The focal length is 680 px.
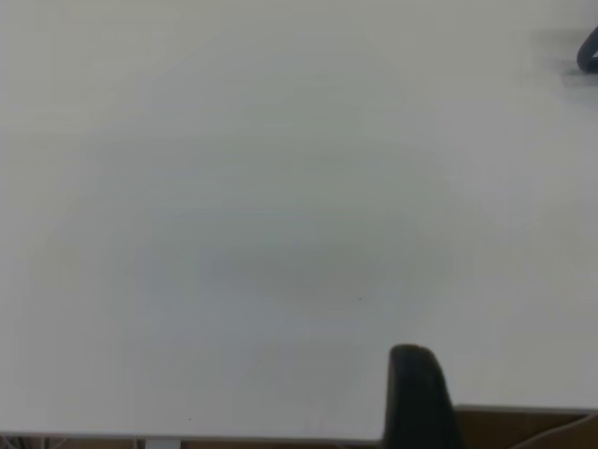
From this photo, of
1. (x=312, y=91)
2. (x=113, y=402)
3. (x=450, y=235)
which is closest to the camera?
(x=113, y=402)

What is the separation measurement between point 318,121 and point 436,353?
0.685ft

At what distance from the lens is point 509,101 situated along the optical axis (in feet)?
1.864

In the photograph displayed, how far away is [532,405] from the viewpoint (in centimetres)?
46.3

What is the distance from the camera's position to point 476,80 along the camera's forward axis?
576 mm

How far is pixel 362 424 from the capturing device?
0.097 meters

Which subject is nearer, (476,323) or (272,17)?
(476,323)

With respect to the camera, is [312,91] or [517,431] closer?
[312,91]

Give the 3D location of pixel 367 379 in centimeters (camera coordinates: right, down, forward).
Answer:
(1.1, 2.5, 11.0)

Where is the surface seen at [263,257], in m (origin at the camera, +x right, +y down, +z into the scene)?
(-0.026, 0.025, 0.506)

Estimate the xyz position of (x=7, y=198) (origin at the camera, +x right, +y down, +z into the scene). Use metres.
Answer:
(-0.222, -0.020, 0.526)

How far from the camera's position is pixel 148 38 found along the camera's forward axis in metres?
0.592

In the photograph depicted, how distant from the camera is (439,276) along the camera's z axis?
502mm

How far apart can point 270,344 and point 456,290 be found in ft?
0.462

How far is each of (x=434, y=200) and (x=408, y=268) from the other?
0.061m

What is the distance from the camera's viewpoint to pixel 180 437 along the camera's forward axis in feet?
1.485

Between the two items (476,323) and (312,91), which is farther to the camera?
(312,91)

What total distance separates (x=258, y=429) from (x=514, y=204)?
0.841 ft

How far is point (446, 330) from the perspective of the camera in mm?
484

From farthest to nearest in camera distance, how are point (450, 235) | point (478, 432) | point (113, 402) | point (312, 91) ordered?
point (478, 432)
point (312, 91)
point (450, 235)
point (113, 402)

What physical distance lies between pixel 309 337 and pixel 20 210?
0.239 meters

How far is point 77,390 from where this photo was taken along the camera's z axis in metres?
0.464

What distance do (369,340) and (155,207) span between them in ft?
0.625
